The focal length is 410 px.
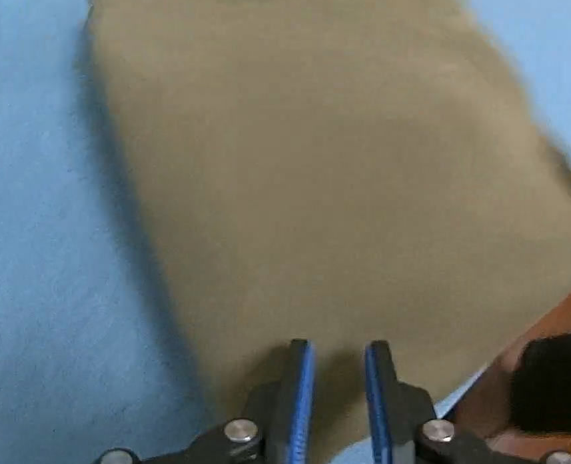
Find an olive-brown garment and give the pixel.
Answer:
(318, 155)

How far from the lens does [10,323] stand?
16.7 centimetres

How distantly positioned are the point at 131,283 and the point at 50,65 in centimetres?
16.3

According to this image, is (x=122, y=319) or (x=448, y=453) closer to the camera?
(x=448, y=453)

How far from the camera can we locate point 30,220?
0.18 meters

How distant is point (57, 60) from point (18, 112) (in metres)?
0.04

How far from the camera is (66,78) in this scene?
218 mm

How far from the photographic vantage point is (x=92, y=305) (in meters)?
0.17

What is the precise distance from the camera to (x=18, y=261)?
178 millimetres

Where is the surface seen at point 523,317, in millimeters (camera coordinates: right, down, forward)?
(112, 40, 167)

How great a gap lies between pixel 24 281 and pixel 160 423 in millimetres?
98

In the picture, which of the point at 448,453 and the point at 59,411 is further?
the point at 59,411

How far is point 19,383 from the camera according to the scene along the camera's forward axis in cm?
15.7

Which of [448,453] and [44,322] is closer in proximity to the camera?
[448,453]

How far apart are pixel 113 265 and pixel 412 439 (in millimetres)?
156

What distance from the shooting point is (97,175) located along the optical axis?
0.646ft

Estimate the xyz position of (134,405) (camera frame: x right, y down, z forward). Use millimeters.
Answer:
(-69, 75, 160)

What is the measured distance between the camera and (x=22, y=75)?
0.717ft
